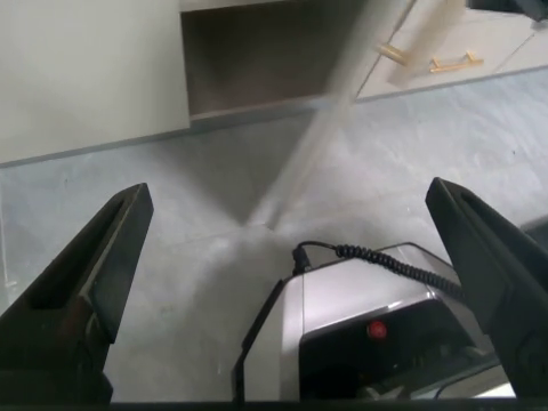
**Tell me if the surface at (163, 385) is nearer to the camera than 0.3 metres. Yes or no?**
No.

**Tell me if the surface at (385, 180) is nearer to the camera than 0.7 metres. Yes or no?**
No.

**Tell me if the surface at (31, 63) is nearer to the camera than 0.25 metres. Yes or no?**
No.

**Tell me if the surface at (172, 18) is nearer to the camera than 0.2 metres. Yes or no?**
No.

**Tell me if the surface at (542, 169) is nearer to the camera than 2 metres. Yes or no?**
Yes.

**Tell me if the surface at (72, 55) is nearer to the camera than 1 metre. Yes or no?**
Yes.

